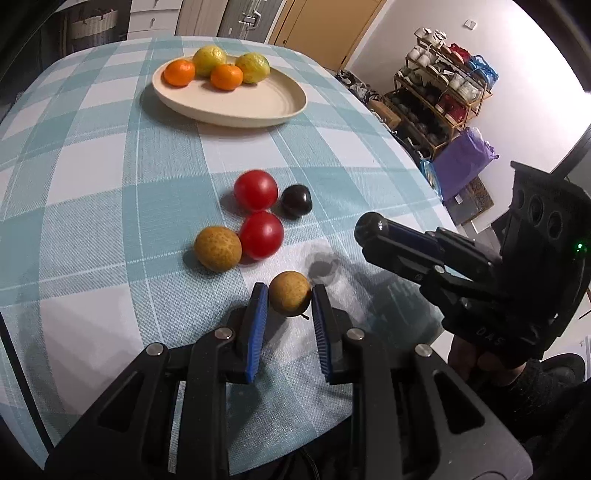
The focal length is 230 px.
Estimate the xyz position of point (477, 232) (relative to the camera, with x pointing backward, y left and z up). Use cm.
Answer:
(-149.5, -164.5, -0.6)

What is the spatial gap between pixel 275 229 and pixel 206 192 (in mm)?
77

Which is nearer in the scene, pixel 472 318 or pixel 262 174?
pixel 472 318

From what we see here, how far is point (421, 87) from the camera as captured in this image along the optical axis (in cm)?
143.0

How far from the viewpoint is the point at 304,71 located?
0.470 meters

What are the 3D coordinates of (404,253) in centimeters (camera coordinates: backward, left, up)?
(-12.9, -7.2, -1.3)

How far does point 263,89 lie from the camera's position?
0.319 m

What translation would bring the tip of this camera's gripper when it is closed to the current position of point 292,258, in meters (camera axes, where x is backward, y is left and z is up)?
(-0.060, -0.002, 0.012)

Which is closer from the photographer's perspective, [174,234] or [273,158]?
[174,234]

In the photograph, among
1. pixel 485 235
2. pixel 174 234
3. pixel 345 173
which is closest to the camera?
pixel 174 234

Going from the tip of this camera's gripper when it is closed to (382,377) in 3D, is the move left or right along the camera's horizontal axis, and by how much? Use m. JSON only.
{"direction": "right", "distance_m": 0.029}

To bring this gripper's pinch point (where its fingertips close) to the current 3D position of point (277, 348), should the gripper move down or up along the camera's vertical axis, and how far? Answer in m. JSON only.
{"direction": "down", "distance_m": 0.049}

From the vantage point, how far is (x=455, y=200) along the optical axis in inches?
60.60

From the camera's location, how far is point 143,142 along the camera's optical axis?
189mm

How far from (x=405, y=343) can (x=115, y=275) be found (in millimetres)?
262

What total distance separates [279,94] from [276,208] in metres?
0.240

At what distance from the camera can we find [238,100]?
0.276 m

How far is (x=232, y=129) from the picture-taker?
0.246 meters

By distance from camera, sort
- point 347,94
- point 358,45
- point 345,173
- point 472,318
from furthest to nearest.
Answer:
point 358,45 → point 347,94 → point 345,173 → point 472,318

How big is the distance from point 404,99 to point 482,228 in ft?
4.467

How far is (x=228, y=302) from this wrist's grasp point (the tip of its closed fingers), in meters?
0.051

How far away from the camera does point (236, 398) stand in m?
0.117

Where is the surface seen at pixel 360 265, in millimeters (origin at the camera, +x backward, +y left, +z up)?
(-214, -69, -33)

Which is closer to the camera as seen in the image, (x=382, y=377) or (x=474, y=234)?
(x=382, y=377)

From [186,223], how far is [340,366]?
5.99 inches

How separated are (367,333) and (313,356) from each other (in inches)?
3.68

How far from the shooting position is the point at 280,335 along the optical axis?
153 mm
